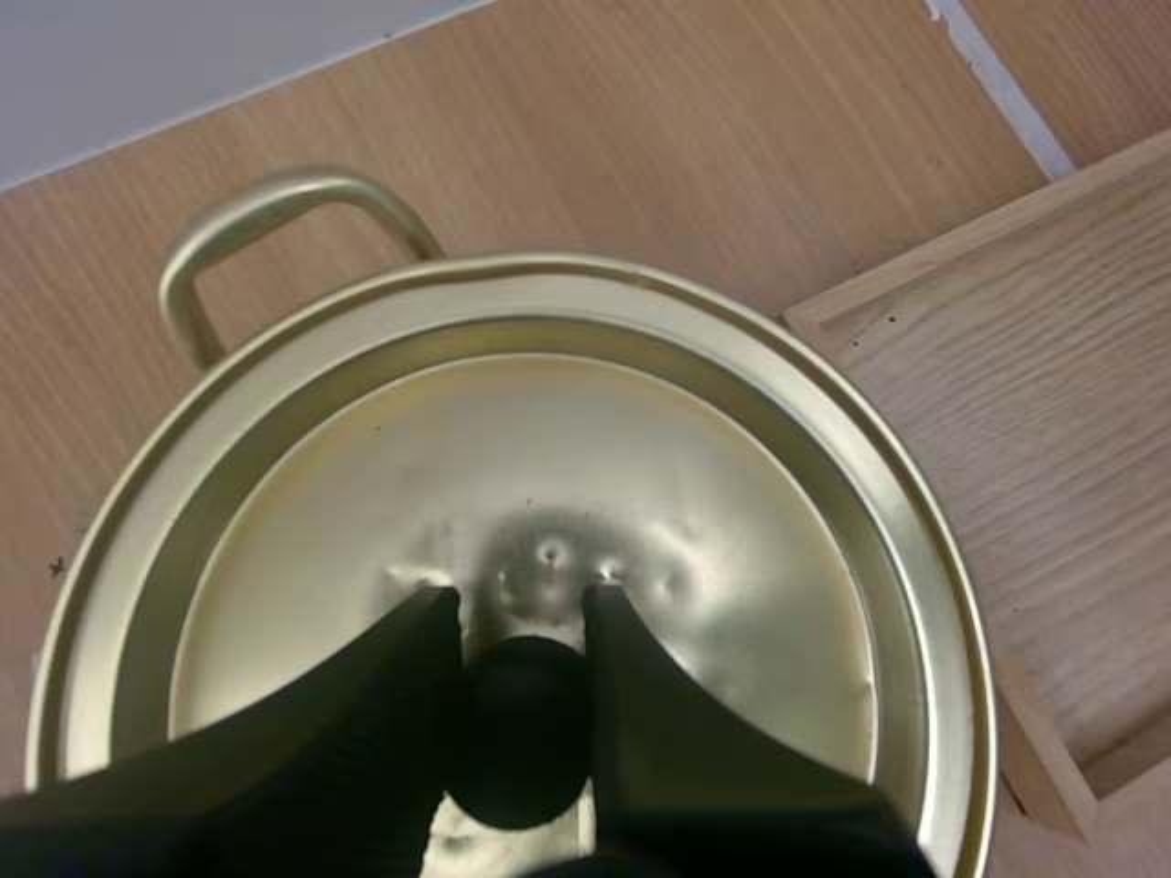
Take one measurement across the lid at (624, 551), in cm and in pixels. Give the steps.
Actual size ≈ 15.9 cm
Edge pixels: (111, 501), (967, 585)
Size in the image = sqrt((967 - 111)^2 + (585 - 501)^2) = 860 px
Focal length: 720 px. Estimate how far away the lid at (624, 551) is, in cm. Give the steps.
Distance = focal length * actual size / size in the image = 720 * 15.9 / 860 = 13.3 cm
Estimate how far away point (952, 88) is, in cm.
25.2
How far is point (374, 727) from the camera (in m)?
0.083
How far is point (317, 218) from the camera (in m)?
0.224
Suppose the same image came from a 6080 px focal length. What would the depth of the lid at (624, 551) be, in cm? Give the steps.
Distance = focal length * actual size / size in the image = 6080 * 15.9 / 860 = 112.4 cm
